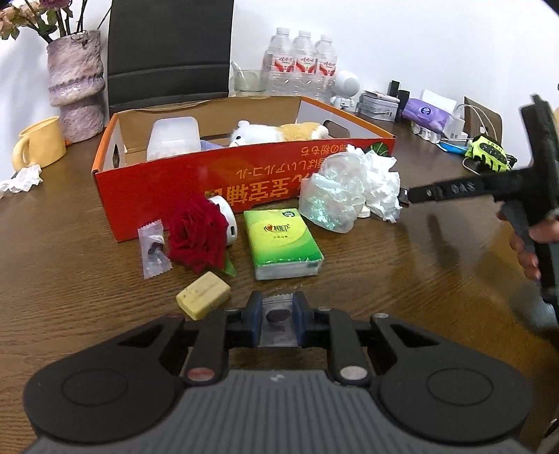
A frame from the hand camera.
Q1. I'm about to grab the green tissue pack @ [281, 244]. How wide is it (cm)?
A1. About 5.0 centimetres.

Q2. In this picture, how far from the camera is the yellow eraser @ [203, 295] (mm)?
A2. About 160 millimetres.

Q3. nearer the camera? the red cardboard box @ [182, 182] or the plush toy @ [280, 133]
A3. The red cardboard box.

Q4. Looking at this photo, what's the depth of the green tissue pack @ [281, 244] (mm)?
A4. About 193 millimetres.

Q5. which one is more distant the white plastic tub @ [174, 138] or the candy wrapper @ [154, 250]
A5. The white plastic tub.

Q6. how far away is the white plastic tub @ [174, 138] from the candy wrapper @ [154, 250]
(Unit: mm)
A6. About 154 millimetres.

